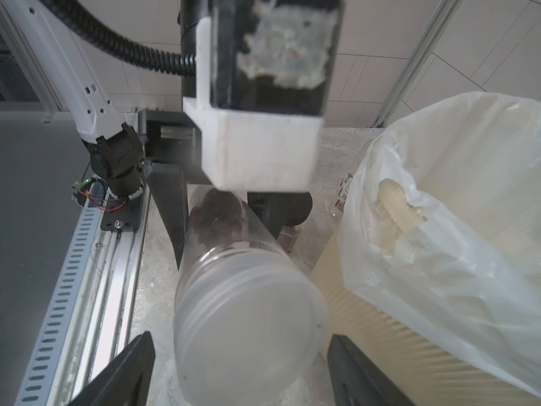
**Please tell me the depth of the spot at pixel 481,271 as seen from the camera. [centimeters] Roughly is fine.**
13 centimeters

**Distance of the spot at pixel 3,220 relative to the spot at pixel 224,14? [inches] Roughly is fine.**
24 inches

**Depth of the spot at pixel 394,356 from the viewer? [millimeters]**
221 millimeters

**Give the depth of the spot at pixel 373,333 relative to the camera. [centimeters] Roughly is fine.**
23 centimeters

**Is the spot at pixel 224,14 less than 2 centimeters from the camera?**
No

